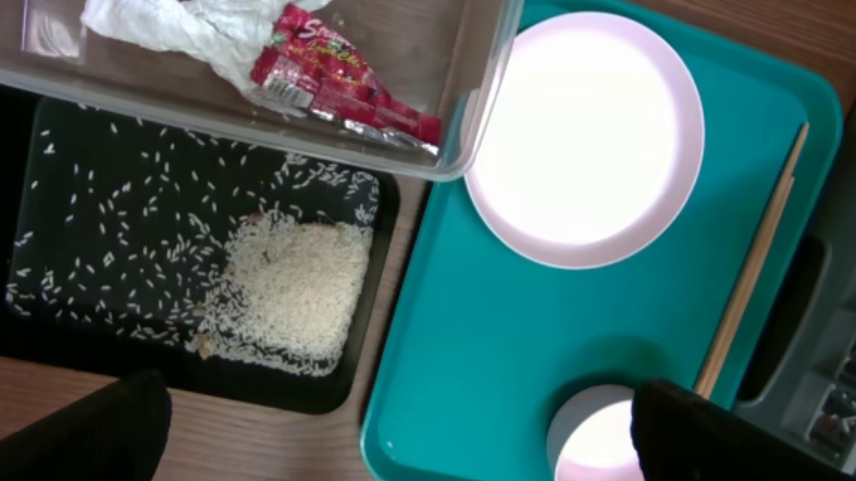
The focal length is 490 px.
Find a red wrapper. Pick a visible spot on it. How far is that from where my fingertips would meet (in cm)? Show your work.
Where the fingertips would meet: at (398, 396), depth ≈ 9.5 cm
Red wrapper: at (314, 73), depth ≈ 32.4 cm
Ahead = object depth - fingertip depth = 32.4 - 9.5 = 22.9 cm
Right of the fingertips ≈ -5.9 cm
Down from the fingertips ≈ -13.4 cm
Distance = √(ahead² + right² + down²) = √(22.9² + (-5.9)² + (-13.4)²) = 27.2 cm
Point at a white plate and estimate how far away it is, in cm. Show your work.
Location: (583, 175)
Opposite edges: (550, 264), (637, 23)
Size in pixels = √((637 - 550)² + (264 - 23)²) = 256 px
Actual size ≈ 18.6 cm
Depth = focal length × actual size / size in pixels = 490 × 18.6 / 256 = 35.6 cm
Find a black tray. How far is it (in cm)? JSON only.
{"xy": [41, 339], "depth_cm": 35.1}
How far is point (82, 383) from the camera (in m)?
0.36
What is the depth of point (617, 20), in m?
0.34
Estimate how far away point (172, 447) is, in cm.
38.2
